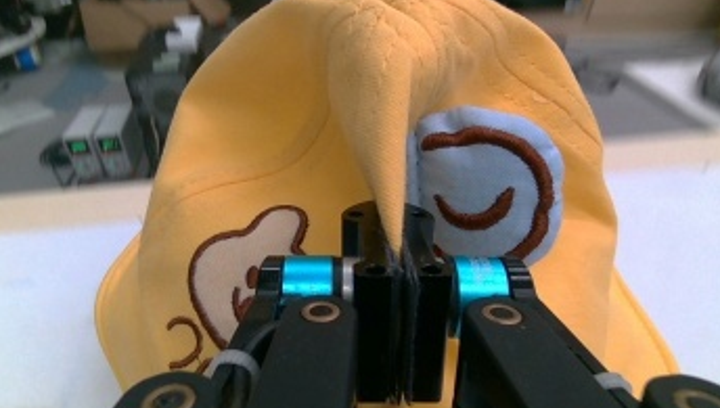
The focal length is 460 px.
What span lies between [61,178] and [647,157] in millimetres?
1631

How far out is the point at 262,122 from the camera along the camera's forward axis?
15.4 cm

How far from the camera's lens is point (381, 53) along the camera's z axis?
107mm

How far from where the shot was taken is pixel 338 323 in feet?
0.231

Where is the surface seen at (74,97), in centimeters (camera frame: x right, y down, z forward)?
(-125.1, -46.7, 193.8)

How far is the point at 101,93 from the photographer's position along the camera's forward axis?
1976mm

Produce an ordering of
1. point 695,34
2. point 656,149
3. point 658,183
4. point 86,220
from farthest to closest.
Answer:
point 695,34 → point 656,149 → point 658,183 → point 86,220

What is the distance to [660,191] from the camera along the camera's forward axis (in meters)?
0.323

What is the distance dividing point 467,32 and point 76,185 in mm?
1610

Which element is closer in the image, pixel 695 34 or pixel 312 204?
pixel 312 204

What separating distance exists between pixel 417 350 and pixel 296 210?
71mm

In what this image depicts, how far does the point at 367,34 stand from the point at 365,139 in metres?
0.027

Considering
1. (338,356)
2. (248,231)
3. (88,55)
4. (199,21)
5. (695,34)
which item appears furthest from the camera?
(695,34)

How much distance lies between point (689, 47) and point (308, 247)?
9.878ft

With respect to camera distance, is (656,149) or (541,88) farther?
(656,149)

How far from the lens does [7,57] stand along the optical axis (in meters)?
2.287

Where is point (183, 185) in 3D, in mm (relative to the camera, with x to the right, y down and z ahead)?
(-58, -6, 147)

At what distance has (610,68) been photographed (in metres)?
2.244

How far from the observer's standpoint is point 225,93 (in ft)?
0.512

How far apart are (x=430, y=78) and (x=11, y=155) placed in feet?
6.322

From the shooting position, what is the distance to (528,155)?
12.1 cm

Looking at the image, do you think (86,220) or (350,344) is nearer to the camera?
(350,344)

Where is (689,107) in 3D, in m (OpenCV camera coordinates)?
(1.308, -0.381, 1.874)
